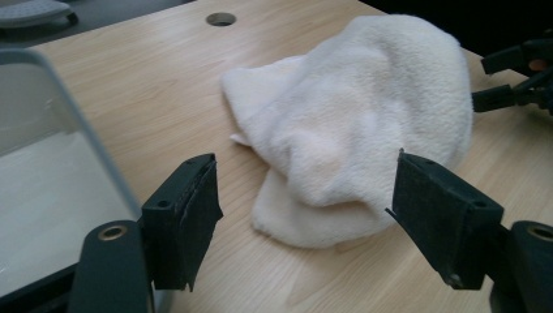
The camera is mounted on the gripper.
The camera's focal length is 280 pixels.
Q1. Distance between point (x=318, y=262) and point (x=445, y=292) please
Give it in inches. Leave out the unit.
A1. 3.7

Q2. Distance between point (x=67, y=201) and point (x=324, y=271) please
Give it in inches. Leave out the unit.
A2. 8.9

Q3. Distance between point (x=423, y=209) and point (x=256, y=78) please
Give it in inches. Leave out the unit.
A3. 10.9

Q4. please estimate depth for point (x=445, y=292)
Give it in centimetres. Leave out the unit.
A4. 20.9

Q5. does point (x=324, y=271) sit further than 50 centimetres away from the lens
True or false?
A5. false

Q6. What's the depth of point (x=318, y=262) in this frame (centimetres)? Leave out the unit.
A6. 22.0

